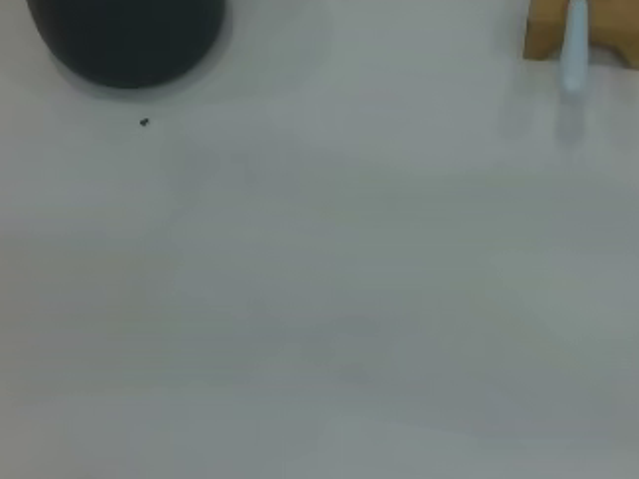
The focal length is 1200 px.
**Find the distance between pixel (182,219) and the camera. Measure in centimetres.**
54.9

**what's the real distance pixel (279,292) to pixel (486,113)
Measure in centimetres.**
13.4

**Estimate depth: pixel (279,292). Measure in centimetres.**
52.5

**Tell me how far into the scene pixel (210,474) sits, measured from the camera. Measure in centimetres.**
48.4

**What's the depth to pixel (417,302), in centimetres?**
51.8

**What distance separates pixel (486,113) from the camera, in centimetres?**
56.7

